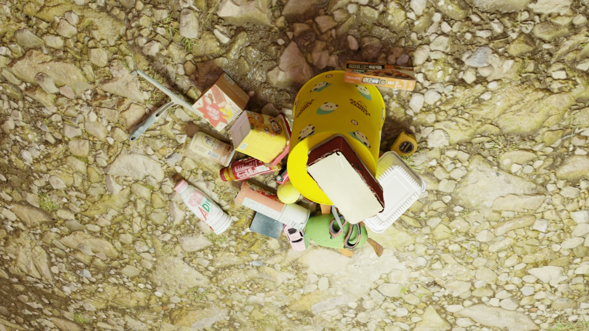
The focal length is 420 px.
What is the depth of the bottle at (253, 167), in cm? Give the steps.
Endpoints: (221, 178), (280, 163)
Real size ≈ 16.8 cm
Size in pixels = sqrt((280 - 221)^2 + (178 - 163)^2) = 61 px
Distance = focal length * real size / size in pixels = 420 * 16.8 / 61 = 115.7 cm
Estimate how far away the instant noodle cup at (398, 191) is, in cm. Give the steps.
Endpoints: (414, 171), (363, 222)
Real size ≈ 16.9 cm
Size in pixels = sqrt((414 - 363)^2 + (222 - 171)^2) = 72 px
Distance = focal length * real size / size in pixels = 420 * 16.9 / 72 = 98.6 cm
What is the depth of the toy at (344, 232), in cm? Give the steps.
Endpoints: (304, 228), (383, 248)
Real size ≈ 22.9 cm
Size in pixels = sqrt((383 - 304)^2 + (248 - 228)^2) = 81 px
Distance = focal length * real size / size in pixels = 420 * 22.9 / 81 = 118.7 cm
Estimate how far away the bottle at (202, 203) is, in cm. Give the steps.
Endpoints: (177, 182), (227, 228)
Real size ≈ 20.5 cm
Size in pixels = sqrt((227 - 177)^2 + (228 - 182)^2) = 68 px
Distance = focal length * real size / size in pixels = 420 * 20.5 / 68 = 126.6 cm
